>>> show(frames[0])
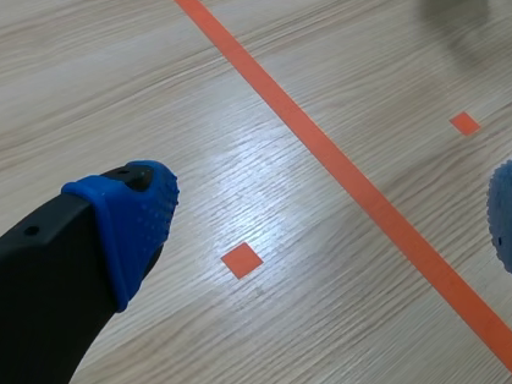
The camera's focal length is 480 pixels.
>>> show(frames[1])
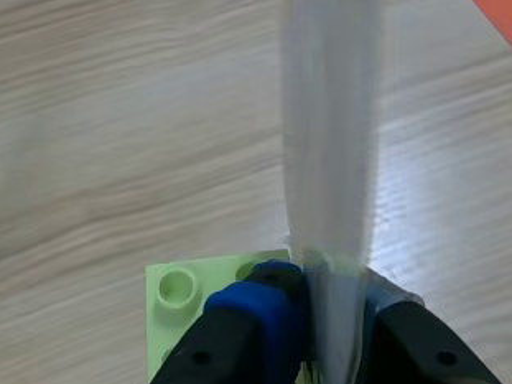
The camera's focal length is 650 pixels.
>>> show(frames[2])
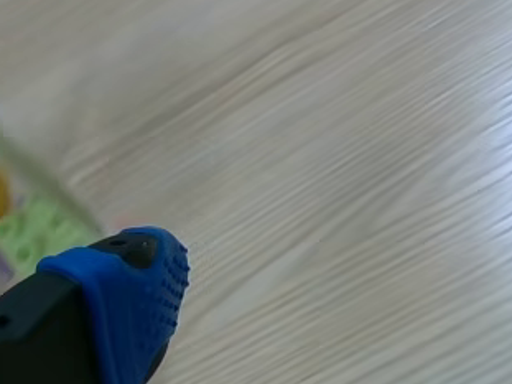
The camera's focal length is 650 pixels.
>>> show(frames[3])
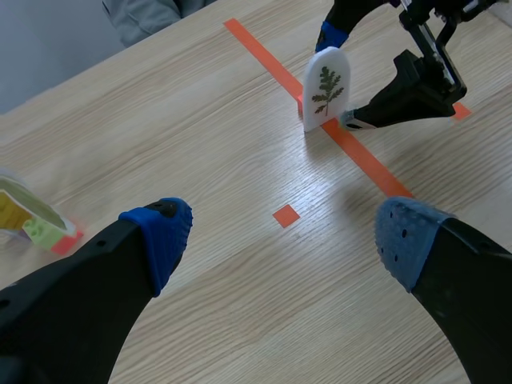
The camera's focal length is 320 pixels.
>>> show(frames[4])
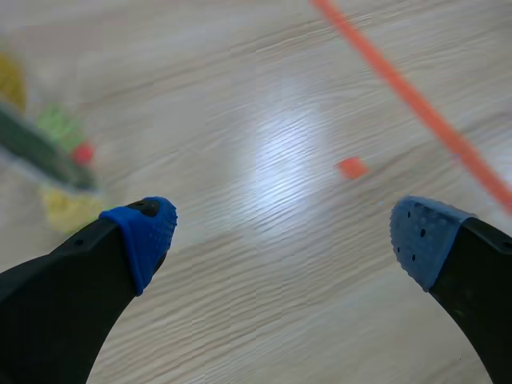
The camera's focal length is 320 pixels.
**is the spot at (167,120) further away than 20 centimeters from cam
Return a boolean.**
true

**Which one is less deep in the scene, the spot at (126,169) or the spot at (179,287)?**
spot at (179,287)

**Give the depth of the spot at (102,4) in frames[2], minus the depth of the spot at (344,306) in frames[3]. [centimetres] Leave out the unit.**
9.0

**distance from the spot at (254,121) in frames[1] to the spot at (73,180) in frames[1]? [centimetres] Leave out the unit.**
7.8

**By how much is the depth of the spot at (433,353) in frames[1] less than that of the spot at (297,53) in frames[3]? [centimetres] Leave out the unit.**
31.6

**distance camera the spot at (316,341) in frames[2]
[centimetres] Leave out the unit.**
22.0

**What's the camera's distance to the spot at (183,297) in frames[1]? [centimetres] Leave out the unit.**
13.8

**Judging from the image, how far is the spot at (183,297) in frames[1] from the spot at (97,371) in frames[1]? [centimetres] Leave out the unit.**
9.4

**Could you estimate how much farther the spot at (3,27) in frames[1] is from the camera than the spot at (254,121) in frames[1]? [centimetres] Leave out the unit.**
4.3

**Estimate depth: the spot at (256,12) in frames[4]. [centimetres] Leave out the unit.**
37.0

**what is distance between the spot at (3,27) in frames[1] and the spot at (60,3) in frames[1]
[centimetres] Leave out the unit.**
2.9

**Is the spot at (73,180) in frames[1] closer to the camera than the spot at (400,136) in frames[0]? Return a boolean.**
true

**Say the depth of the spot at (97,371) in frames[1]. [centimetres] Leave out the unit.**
21.5

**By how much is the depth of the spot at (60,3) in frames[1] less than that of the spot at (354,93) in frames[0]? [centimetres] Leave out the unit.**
6.6

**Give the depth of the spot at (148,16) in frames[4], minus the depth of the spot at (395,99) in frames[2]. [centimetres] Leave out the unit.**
11.5

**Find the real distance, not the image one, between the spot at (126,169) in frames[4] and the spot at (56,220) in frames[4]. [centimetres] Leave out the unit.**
6.8

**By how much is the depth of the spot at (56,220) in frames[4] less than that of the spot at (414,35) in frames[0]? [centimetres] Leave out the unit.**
18.5

